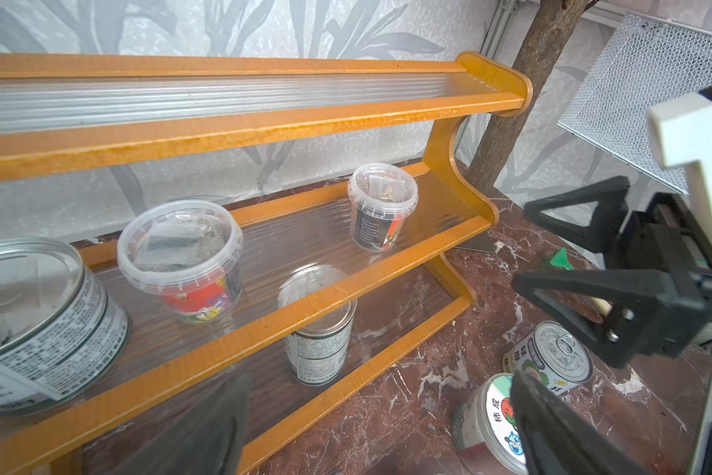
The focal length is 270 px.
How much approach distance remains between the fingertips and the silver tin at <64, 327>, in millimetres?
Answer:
~45 millimetres.
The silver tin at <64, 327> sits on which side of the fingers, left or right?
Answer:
Left.
